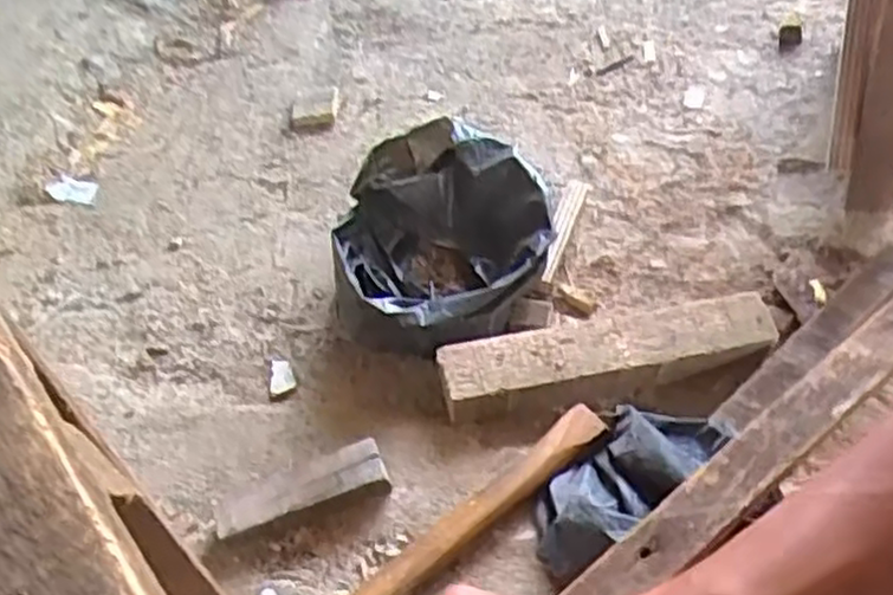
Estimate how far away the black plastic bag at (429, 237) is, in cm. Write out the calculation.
Endpoints: (431, 120), (429, 355)
Physical size: about 18.4 cm
Size in the image = sqrt((431 - 429)^2 + (355 - 120)^2) = 235 px
Focal length: about 890 px
Depth = focal length * physical size / size in the image = 890 * 18.4 / 235 = 69.7 cm
